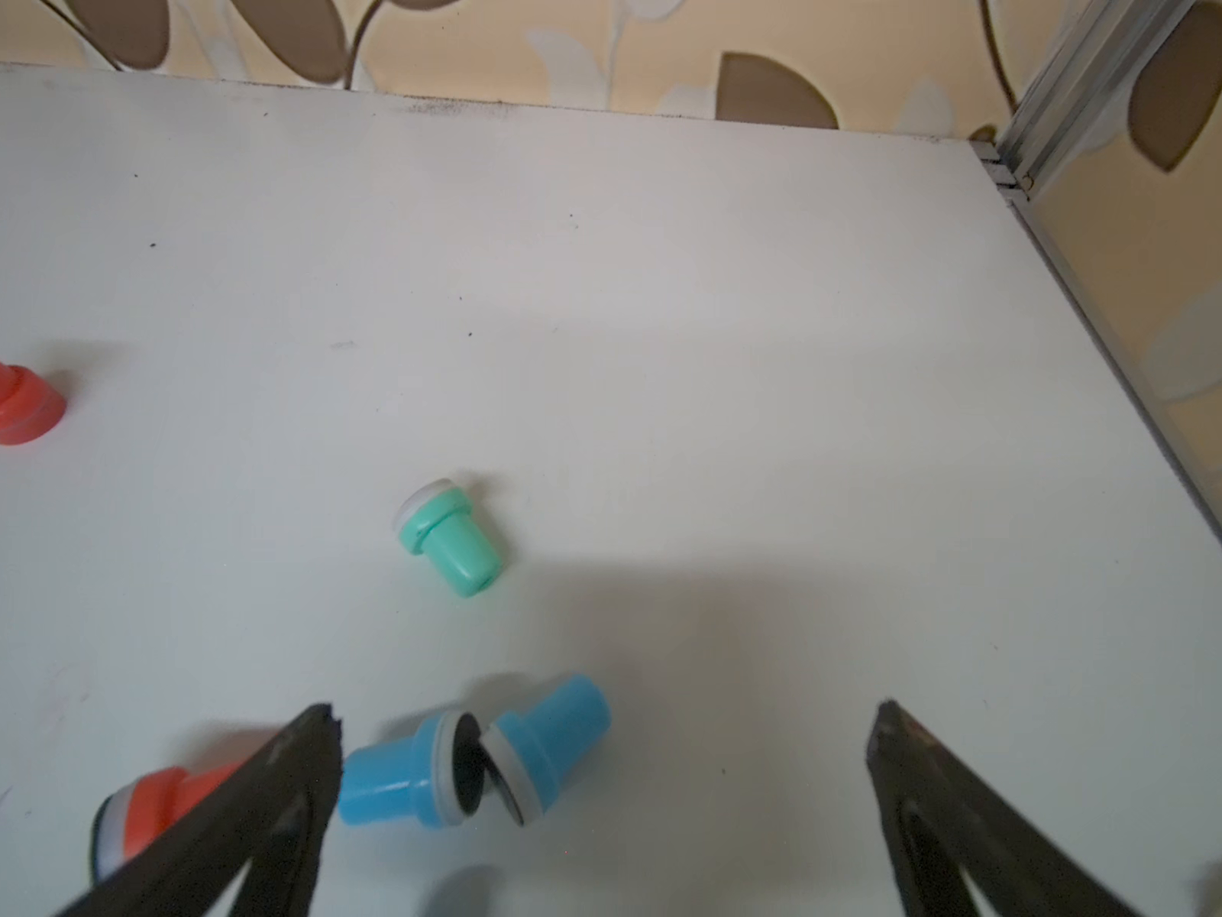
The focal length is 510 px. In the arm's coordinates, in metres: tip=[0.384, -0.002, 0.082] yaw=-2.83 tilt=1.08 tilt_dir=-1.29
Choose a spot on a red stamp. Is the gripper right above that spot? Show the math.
Red stamp: at (147, 810)
Where the gripper would land: (592, 778)
Offset right in the image ~ -0.107 m
Offset up in the image ~ -0.009 m
Image right, in the arm's axes = (cos(yaw), sin(yaw)) = (cos(-2.83), sin(-2.83)) = (-0.952, -0.307)
Image up, in the arm's axes = (-sin(yaw), cos(yaw)) = (0.307, -0.952)
Move = offset right * image right + offset up * image up = -0.107 * (-0.952, -0.307) + (-0.009) * (0.307, -0.952) = (0.099, 0.041) m
Goal = tip + move = (0.384, -0.002) + (0.099, 0.041) = (0.483, 0.039) m
Length of the move = sqrt(0.099**2 + 0.041**2) = 0.107 m
Lined up (within 0.02 m)? 0.107 >= 0.02, so no
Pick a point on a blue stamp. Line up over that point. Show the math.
Blue stamp: at (399, 782)
Where the gripper would land: (592, 778)
Offset right in the image ~ -0.049 m
Offset up in the image ~ -0.003 m
Image right, in the arm's axes = (cos(yaw), sin(yaw)) = (cos(-2.83), sin(-2.83)) = (-0.952, -0.307)
Image up, in the arm's axes = (-sin(yaw), cos(yaw)) = (0.307, -0.952)
Move = offset right * image right + offset up * image up = -0.049 * (-0.952, -0.307) + (-0.003) * (0.307, -0.952) = (0.046, 0.018) m
Goal = tip + move = (0.384, -0.002) + (0.046, 0.018) = (0.430, 0.016) m
Length of the move = sqrt(0.046**2 + 0.018**2) = 0.049 m
Lined up before the move (within 0.02 m)? 0.049 >= 0.02, so no
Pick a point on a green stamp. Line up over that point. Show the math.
Green stamp: at (450, 539)
Where the gripper would land: (592, 778)
Offset right in the image ~ -0.047 m
Offset up in the image ~ 0.059 m
Image right, in the arm's axes = (cos(yaw), sin(yaw)) = (cos(-2.83), sin(-2.83)) = (-0.952, -0.307)
Image up, in the arm's axes = (-sin(yaw), cos(yaw)) = (0.307, -0.952)
Move = offset right * image right + offset up * image up = -0.047 * (-0.952, -0.307) + 0.059 * (0.307, -0.952) = (0.063, -0.042) m
Goal = tip + move = (0.384, -0.002) + (0.063, -0.042) = (0.447, -0.044) m
Length of the move = sqrt(0.063**2 + (-0.042)**2) = 0.076 m
Lined up before the move (within 0.02 m)? 0.076 >= 0.02, so no
